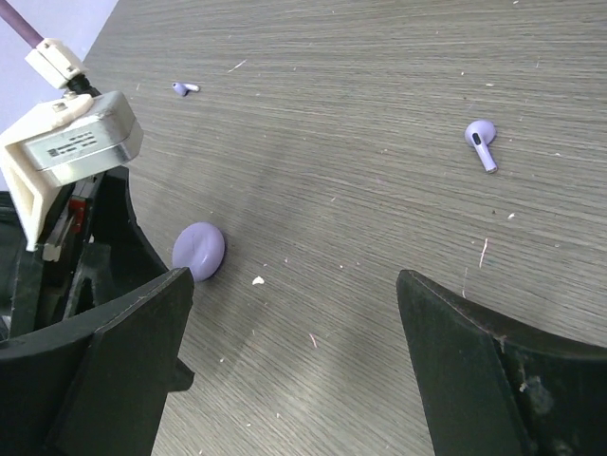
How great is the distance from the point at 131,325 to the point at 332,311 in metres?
0.156

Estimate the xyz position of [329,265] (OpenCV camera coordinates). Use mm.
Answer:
(21, 22, 250)

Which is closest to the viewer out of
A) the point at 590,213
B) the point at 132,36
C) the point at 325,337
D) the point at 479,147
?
the point at 590,213

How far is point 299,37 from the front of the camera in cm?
35.1

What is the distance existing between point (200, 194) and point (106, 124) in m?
0.201

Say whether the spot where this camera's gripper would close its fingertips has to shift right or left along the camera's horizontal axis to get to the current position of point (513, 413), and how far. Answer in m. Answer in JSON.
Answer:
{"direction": "right", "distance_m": 0.043}

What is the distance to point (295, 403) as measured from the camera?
0.751 ft

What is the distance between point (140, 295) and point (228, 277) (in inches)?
7.23

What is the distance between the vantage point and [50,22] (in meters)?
0.639

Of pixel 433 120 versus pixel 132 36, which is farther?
pixel 132 36

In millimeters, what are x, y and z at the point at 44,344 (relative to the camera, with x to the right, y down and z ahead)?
(-51, 23, 74)

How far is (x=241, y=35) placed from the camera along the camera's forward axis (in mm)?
405

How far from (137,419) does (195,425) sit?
0.601ft

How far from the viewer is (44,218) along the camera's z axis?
0.536 ft

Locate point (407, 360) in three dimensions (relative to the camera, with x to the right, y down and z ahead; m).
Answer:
(0.060, 0.070, 0.204)

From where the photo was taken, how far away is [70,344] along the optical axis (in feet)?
0.245

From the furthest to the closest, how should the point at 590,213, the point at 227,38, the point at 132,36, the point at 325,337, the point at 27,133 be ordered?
1. the point at 132,36
2. the point at 227,38
3. the point at 325,337
4. the point at 590,213
5. the point at 27,133

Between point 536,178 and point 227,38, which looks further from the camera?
point 227,38

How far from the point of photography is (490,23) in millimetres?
249

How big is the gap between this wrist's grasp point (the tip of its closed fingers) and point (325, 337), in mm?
99

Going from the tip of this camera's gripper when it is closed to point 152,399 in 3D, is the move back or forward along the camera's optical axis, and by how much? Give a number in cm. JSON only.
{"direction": "back", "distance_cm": 3.7}

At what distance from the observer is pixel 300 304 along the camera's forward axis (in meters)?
0.252

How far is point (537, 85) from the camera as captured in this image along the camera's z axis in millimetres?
218

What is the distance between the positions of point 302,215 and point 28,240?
0.551 feet

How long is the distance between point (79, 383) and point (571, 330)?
197 mm

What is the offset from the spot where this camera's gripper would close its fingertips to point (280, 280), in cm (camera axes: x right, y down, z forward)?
(-1.1, 1.7, 11.7)

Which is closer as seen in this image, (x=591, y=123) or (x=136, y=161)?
(x=591, y=123)
